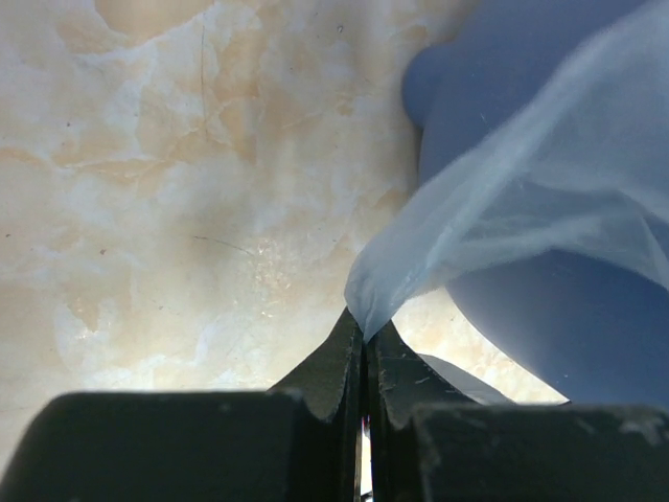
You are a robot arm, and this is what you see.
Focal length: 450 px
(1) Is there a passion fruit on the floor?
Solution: No, there isn't.
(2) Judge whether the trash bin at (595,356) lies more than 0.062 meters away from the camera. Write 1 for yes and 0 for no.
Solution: 1
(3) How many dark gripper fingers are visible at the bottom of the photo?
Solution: Two.
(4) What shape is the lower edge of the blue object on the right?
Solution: It is a smooth, rounded curve.
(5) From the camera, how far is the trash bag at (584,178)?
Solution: 0.139 meters
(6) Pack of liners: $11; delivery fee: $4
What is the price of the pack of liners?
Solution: $11
